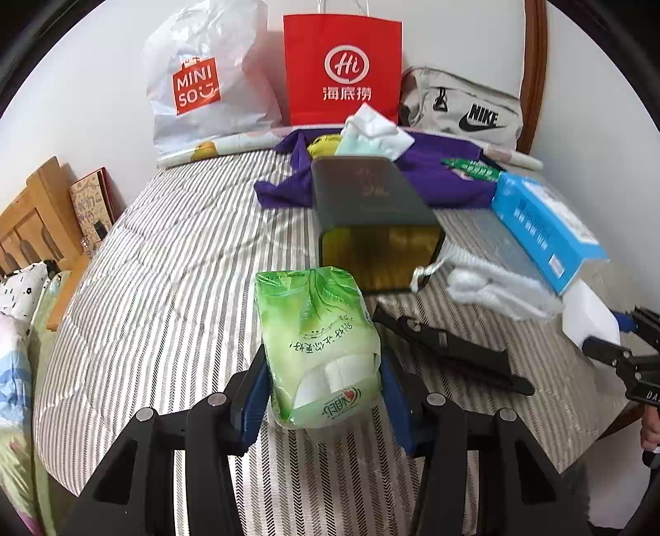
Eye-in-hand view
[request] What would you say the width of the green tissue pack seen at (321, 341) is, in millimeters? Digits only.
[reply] 49
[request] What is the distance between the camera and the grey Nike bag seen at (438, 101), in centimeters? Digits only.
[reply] 39.3
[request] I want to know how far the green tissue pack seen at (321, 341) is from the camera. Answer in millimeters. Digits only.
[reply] 102
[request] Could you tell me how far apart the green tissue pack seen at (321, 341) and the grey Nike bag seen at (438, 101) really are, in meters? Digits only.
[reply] 0.564
